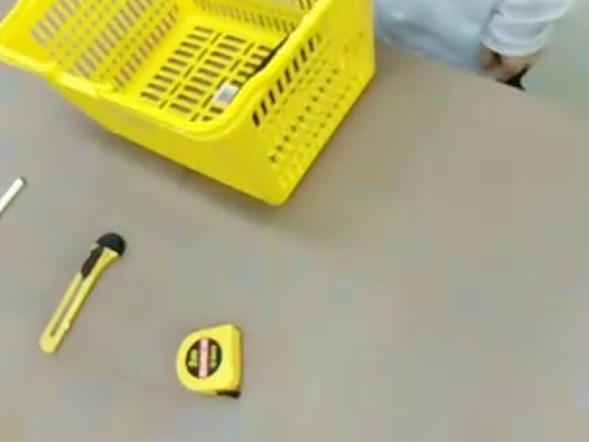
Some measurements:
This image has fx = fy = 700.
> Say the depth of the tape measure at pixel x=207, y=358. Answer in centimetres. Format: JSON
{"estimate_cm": 62.2}
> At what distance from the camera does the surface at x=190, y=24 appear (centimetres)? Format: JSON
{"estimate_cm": 85.9}
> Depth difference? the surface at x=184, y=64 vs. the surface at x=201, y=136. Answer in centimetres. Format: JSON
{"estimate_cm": 31.0}
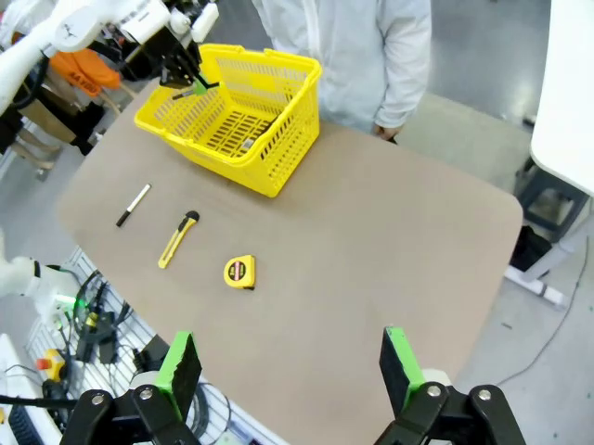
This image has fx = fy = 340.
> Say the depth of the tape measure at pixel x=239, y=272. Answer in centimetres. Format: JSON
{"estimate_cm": 62.3}
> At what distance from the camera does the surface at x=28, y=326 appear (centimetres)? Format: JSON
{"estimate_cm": 180.0}
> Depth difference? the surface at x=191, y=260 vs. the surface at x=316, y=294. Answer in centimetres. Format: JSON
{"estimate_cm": 9.7}
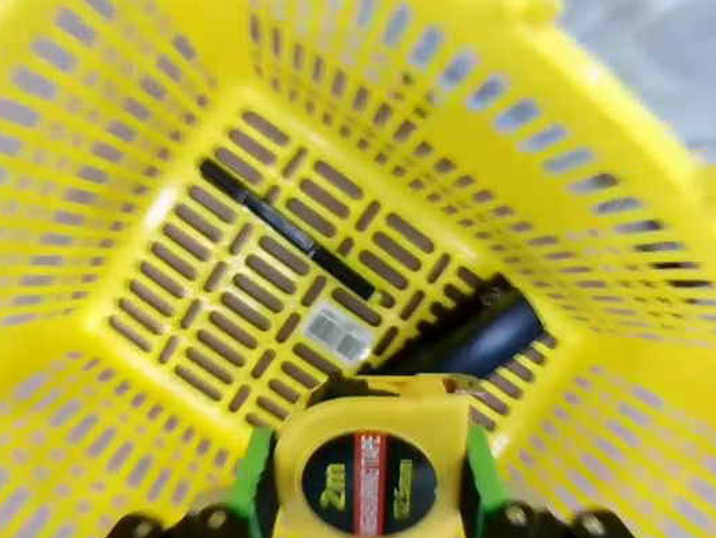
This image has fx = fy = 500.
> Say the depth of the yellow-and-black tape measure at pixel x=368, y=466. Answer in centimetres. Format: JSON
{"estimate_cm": 11.9}
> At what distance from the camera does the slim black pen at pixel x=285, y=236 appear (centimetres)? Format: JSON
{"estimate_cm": 28.6}
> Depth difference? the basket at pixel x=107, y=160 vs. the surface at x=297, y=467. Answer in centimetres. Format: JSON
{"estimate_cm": 9.1}
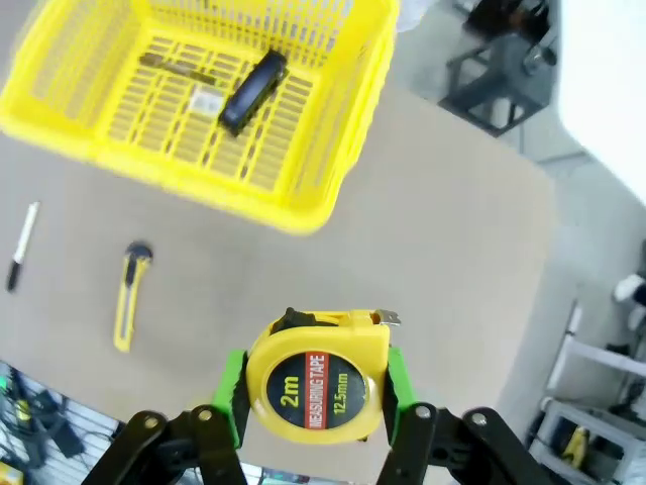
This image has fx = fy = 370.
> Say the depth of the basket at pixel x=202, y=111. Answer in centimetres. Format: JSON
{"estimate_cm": 44.6}
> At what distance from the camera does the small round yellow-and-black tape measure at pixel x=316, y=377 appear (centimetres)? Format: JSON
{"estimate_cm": 12.1}
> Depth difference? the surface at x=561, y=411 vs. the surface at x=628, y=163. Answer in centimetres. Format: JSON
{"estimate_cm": 79.0}
